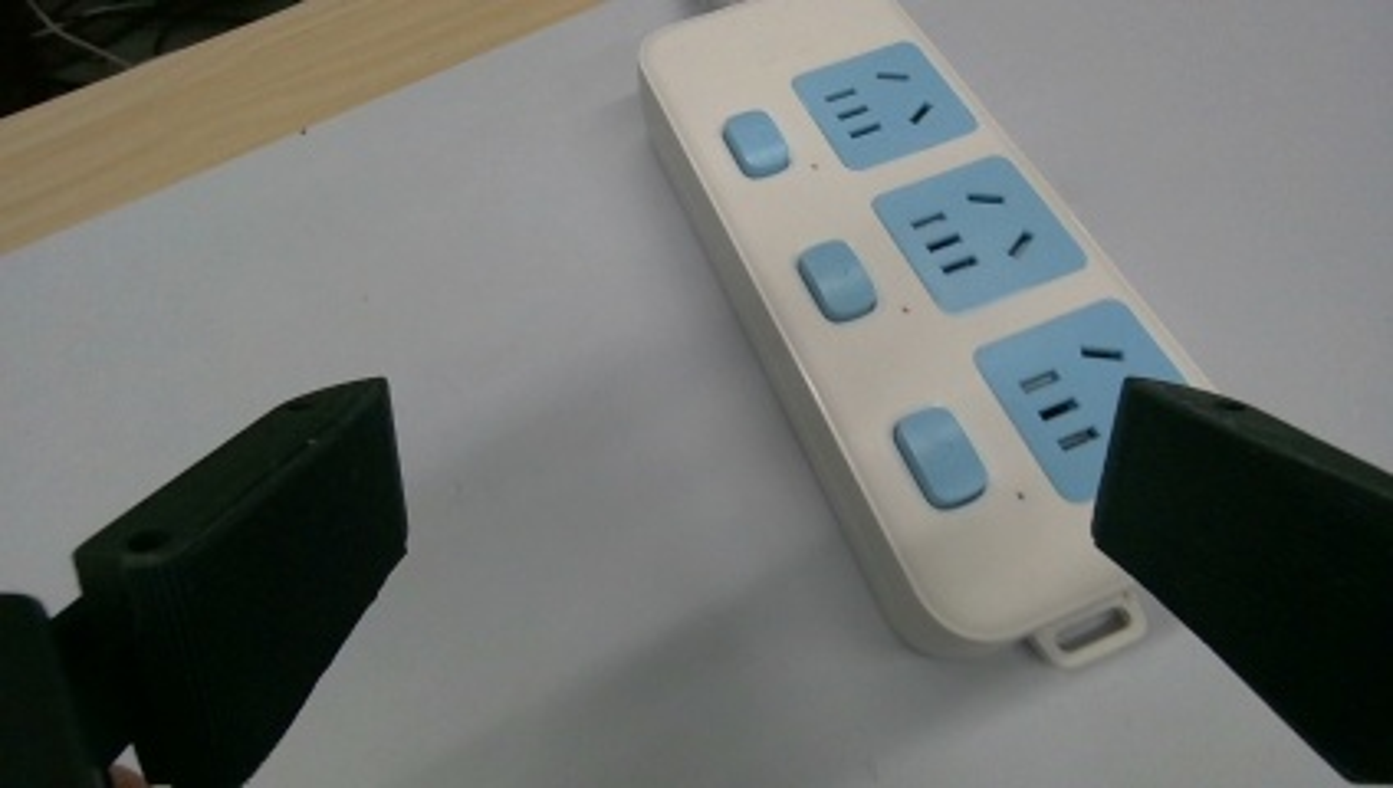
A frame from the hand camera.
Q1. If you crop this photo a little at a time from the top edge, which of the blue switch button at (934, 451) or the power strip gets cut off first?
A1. the power strip

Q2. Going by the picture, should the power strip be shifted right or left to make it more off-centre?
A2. right

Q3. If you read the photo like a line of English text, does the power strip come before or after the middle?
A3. after

